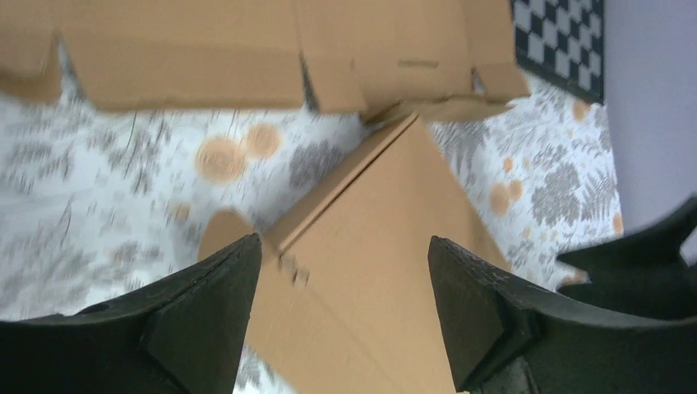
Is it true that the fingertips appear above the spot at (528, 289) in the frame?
yes
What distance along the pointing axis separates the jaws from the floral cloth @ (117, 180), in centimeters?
9.1 centimeters
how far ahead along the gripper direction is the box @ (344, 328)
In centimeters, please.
1.8 centimeters
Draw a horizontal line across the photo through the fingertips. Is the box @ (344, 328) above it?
no
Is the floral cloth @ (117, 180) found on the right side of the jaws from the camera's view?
no
